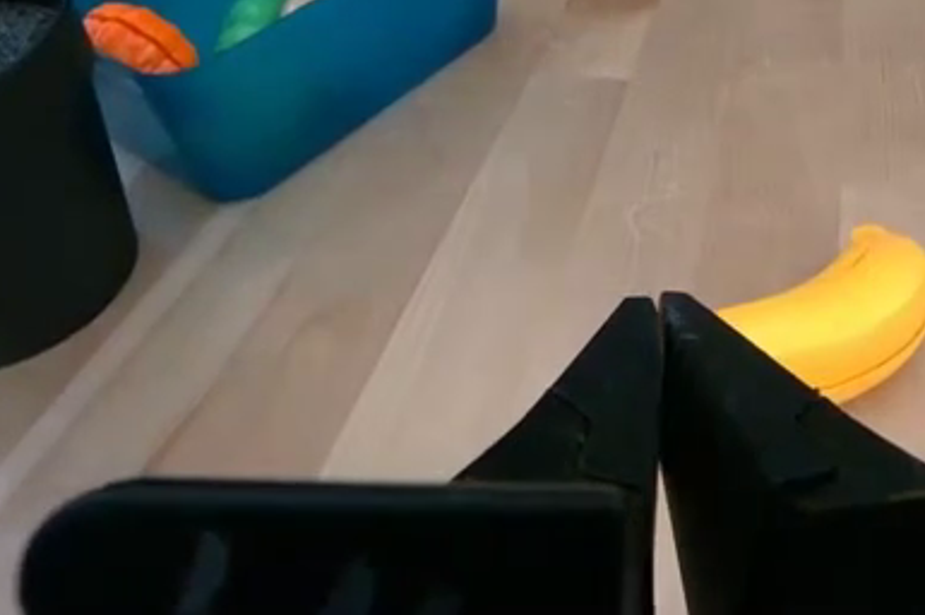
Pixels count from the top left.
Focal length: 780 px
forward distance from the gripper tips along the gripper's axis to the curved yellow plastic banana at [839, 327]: 9.2 cm
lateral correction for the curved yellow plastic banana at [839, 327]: right
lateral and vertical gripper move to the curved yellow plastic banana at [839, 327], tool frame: 6.3 cm to the right, 5.0 cm down
